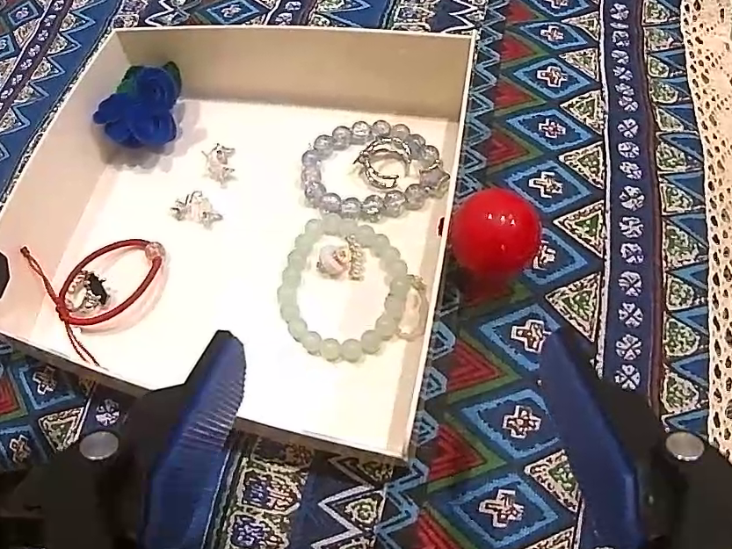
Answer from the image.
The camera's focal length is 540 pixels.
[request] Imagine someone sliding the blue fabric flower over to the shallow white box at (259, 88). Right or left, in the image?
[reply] Right
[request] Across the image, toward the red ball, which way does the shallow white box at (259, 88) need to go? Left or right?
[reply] Right
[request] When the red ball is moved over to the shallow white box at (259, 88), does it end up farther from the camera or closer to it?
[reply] Farther
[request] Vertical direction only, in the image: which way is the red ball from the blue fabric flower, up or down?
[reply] Down
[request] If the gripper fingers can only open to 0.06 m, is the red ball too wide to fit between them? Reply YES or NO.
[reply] NO
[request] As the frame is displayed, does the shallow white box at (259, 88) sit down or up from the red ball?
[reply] Up
